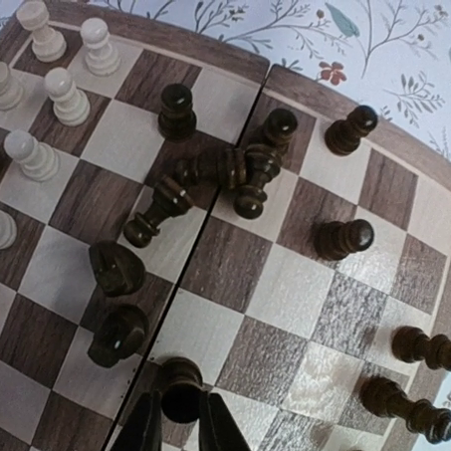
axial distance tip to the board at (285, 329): 3.6 centimeters
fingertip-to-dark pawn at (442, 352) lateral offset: Right: 9.8 centimeters
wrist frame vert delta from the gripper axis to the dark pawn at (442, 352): Up: 0.6 centimeters
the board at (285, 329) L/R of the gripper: Right
